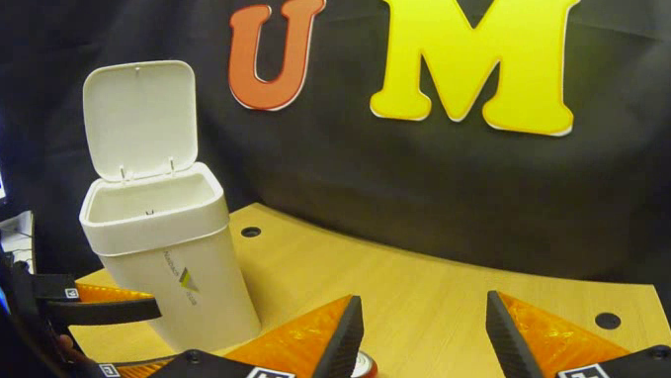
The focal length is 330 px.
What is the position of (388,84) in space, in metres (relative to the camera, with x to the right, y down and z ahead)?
(0.090, -0.211, 0.532)

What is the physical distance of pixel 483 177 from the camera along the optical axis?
0.500 metres

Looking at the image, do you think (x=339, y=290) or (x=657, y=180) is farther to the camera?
(x=339, y=290)

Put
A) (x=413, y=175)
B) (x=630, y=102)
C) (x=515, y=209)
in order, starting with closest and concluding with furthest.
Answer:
(x=630, y=102) < (x=515, y=209) < (x=413, y=175)

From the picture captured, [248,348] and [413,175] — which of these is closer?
[248,348]

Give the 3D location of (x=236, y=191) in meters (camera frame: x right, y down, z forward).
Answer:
(-0.301, 0.014, 0.925)

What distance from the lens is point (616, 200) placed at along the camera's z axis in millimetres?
375

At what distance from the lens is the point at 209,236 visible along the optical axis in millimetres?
356

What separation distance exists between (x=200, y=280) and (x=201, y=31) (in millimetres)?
763

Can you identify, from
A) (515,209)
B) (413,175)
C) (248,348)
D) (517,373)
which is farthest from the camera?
(413,175)

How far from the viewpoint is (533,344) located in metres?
0.085

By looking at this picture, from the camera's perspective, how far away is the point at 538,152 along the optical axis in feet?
1.391

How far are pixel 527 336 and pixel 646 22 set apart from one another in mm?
530

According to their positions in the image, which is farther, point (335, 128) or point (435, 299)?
point (335, 128)

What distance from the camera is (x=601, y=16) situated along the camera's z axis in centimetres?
27.4

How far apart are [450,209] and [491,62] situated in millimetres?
315

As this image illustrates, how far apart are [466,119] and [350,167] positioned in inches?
10.53

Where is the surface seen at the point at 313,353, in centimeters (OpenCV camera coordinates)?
(-1.3, 6.9, 10.4)

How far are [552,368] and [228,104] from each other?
0.854 meters

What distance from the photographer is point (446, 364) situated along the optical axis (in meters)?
0.390

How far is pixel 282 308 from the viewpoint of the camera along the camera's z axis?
0.538 meters

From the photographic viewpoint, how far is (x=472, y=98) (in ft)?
1.488

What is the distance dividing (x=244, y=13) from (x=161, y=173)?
1.576ft
